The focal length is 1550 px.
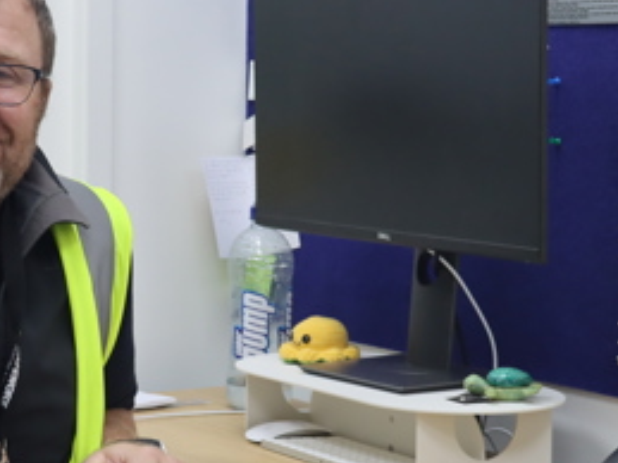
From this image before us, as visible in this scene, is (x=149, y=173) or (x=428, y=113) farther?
(x=149, y=173)

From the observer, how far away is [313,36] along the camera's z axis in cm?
231

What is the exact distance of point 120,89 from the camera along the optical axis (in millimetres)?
2743

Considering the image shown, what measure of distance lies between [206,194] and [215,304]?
0.67 ft

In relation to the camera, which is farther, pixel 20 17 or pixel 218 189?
pixel 218 189

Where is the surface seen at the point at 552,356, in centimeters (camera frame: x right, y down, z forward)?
(36, 18, 230)

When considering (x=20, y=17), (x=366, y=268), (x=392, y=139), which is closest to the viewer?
(x=20, y=17)

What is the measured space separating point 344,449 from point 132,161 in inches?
32.3

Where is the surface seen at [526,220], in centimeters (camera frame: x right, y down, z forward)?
(28, -1, 204)

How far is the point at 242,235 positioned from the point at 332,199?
42cm

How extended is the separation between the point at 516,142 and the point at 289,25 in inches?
18.0

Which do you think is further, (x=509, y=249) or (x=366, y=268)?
(x=366, y=268)

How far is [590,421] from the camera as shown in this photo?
88.4 inches

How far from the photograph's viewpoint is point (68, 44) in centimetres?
271

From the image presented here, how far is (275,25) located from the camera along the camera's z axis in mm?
2362

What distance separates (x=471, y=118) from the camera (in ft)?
6.90

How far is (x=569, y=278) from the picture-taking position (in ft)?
7.47

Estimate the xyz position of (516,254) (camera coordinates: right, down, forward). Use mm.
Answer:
(269, 30, 2047)

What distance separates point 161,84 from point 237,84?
0.16 m

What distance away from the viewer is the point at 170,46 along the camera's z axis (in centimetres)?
279

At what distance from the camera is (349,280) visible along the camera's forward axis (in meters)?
2.66

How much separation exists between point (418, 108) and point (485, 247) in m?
0.22

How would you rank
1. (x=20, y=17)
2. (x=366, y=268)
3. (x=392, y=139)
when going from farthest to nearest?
(x=366, y=268), (x=392, y=139), (x=20, y=17)
